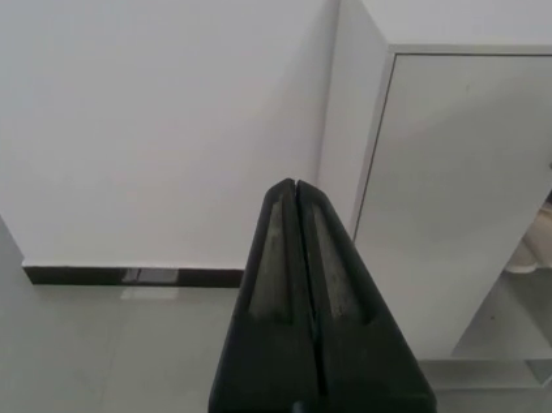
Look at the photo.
ok so the spot at column 538, row 64 and the spot at column 202, row 336, which one is further away from the camera in this shot
Answer: spot at column 202, row 336
Figure out whether the spot at column 122, row 150 or the spot at column 388, row 185 is nearer the camera.
Answer: spot at column 388, row 185
Looking at this photo, what's the depth of the spot at column 277, row 33 in millimetres? Roughly is fine. Number only.
Answer: 763
Say whether the spot at column 193, row 78 is located less than 360 mm from the camera that shot this. Return a boolean.
Answer: False
